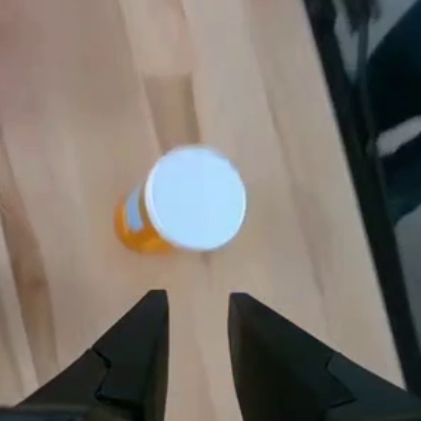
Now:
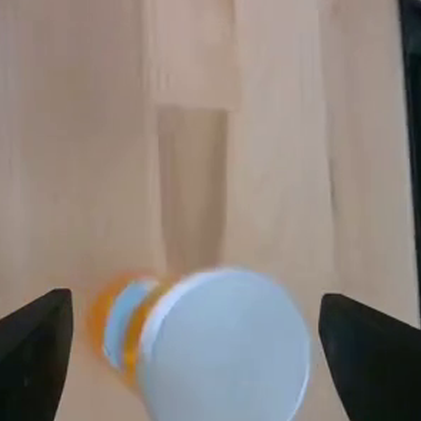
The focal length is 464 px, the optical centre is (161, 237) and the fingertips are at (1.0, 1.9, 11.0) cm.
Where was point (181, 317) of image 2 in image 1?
[161, 183]
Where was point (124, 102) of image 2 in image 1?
[122, 78]
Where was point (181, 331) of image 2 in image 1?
[164, 190]
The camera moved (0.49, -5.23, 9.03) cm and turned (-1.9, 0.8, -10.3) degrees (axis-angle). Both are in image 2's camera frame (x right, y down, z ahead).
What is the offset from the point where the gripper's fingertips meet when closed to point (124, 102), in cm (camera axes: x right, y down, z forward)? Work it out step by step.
Match in image 1: (122, 78)
Lens distortion: small
Corrected for the turn = (122, 78) rotated by (1.9, -0.8, 10.3) degrees = (146, 55)
Parallax in y = 55 - 102 = -47 px
Pixels from centre = 55 - 237 = -182 px
Depth = (focal length * move down - pixels from centre * move ahead) / parallax = (464 * (-5.23) - (-182) * 9.03) / (-47) = (-2426.72 - (-1643.46)) / (-47) = -783.26 / (-47) = 16.7 cm
Right of the camera = (x - centre x) * depth / focal length = (124 - 161) * 16.7 / 464 = -1.3 cm
Down from the camera = (y - centre y) * depth / focal length = (102 - 237) * 16.7 / 464 = -4.9 cm
From the fingertips = (right, down, depth) - fingertips = (-1.3, -4.9, 16.7) - (1.0, 1.9, 11.0) = (-2.3, -6.8, 5.7) cm
Between the fingers? no
